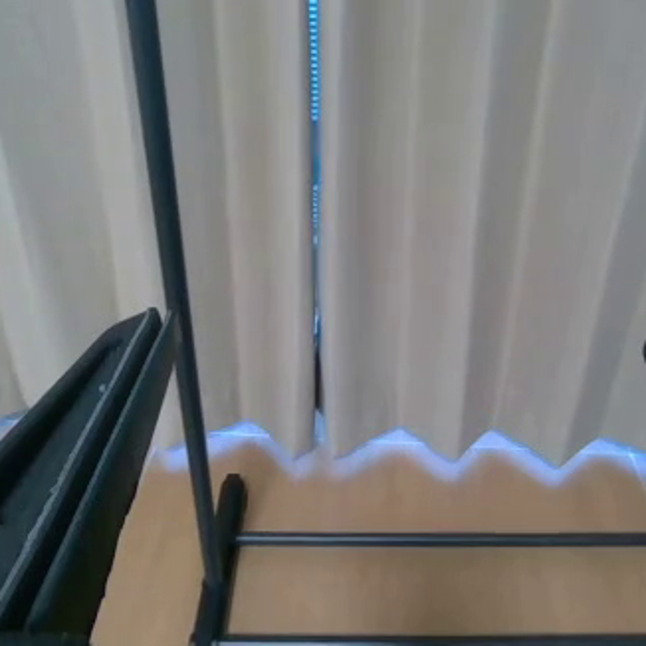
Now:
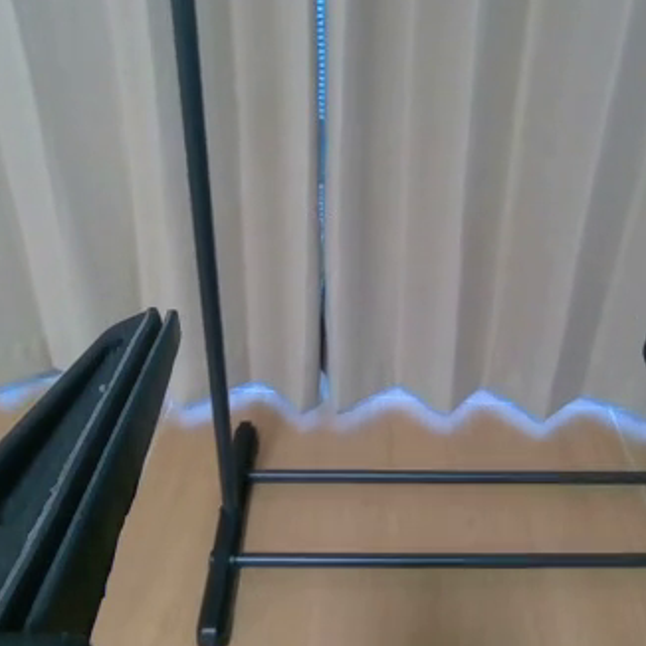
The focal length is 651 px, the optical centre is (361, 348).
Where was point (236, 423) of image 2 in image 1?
[221, 473]
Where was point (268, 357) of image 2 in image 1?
[259, 393]
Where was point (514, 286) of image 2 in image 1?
[530, 327]
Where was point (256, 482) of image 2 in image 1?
[243, 548]
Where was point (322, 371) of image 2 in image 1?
[317, 409]
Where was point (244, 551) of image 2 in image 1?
[228, 634]
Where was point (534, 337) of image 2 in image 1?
[551, 383]
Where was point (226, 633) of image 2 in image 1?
out of view
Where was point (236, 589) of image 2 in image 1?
out of view
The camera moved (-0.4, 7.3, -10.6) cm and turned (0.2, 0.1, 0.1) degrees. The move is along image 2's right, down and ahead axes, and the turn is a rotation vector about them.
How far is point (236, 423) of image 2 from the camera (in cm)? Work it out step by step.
In image 1: (221, 473)
Lens distortion: small
Corrected for the turn = (221, 473) rotated by (-0.2, -0.1, -0.1) degrees = (220, 476)
Shift in y = 476 - 423 = 53 px
Pixels from centre = 476 - 348 = 128 px
Depth = (focal length * move down - pixels from centre * move ahead) / shift = (651 * 7.3 - 128 * (-10.6)) / 53 = (4752.3 - (-1356.8)) / 53 = 6109.1 / 53 = 115.3 cm
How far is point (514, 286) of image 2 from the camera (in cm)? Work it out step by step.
In image 1: (530, 327)
Lens distortion: small
Corrected for the turn = (530, 327) rotated by (-0.2, -0.1, -0.1) degrees = (529, 329)
Shift in y = 329 - 286 = 43 px
Pixels from centre = 329 - 348 = -19 px
Depth = (focal length * move down - pixels from centre * move ahead) / shift = (651 * 7.3 - (-19) * (-10.6)) / 43 = (4752.3 - 201.4) / 43 = 4550.9 / 43 = 105.8 cm
